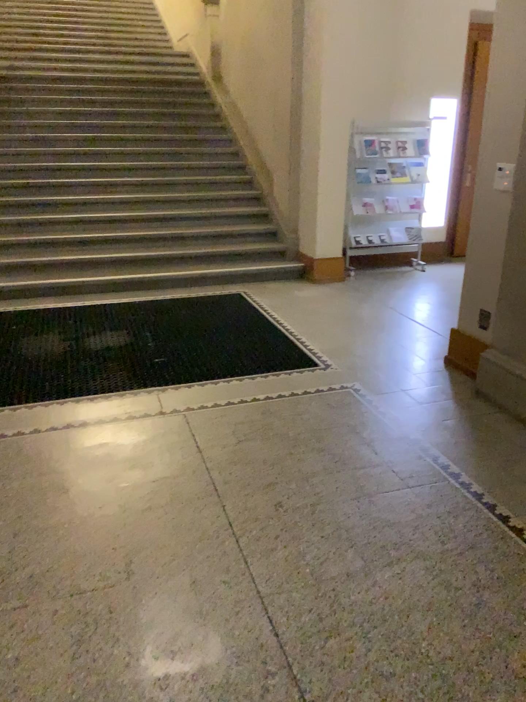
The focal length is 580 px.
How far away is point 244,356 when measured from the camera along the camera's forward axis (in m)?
3.97

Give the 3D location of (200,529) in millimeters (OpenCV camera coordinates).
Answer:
(-240, 721, 2246)

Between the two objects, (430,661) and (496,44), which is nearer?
(430,661)

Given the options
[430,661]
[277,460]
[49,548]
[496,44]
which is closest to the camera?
[430,661]

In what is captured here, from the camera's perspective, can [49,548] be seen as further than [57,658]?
Yes

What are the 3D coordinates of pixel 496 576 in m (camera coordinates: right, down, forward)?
(0.81, 0.80, 2.00)

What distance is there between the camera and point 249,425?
9.98 ft

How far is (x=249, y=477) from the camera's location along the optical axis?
8.46 ft

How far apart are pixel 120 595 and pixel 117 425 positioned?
124 cm

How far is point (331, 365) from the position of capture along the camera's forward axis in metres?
3.83

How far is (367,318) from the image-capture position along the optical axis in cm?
479

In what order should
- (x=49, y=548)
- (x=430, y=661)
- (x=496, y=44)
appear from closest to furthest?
(x=430, y=661)
(x=49, y=548)
(x=496, y=44)

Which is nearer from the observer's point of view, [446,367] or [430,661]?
[430,661]

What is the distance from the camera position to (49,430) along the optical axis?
9.84 ft

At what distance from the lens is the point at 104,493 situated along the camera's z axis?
2465 mm

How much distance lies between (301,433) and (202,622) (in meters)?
1.28

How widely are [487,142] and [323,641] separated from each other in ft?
9.07

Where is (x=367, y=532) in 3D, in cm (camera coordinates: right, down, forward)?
(41, 73, 223)

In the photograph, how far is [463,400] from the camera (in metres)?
3.32

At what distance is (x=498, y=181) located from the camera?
10.5 ft

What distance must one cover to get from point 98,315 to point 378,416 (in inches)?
107

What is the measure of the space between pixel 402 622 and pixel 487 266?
221 cm

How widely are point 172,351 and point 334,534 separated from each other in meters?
2.17
